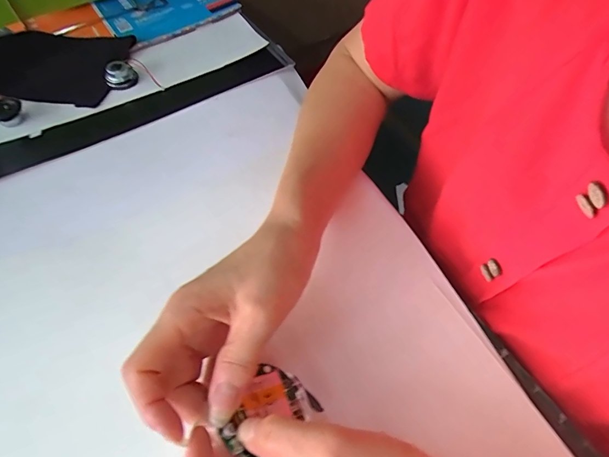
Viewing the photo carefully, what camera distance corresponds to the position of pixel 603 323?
0.197 meters

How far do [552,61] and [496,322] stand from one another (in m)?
0.168

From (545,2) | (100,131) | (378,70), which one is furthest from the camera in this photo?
(100,131)

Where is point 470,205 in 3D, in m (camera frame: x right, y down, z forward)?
(0.117, -0.016, 0.279)

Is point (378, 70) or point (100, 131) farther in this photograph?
point (100, 131)

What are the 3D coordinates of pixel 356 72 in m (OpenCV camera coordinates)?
(0.048, -0.146, 0.370)

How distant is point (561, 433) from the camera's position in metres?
0.244

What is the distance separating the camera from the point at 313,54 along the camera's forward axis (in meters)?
0.788

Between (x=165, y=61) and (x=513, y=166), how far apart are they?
42.9cm

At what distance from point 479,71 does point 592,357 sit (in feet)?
0.598

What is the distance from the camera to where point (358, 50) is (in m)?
0.374

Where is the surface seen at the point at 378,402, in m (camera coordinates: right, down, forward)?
(0.050, 0.116, 0.265)

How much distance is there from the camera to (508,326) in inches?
10.39

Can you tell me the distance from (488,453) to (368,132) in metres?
0.261

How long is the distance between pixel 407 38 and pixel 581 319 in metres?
0.228

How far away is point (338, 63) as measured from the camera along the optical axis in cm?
38.1

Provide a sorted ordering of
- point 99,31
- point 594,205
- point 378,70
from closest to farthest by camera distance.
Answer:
point 594,205, point 378,70, point 99,31

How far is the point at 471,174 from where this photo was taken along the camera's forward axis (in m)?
0.272

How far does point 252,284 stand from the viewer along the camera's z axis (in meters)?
0.220

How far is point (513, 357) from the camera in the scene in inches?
10.59

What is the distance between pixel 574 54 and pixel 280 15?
0.635 m

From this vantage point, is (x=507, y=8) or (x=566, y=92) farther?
(x=507, y=8)
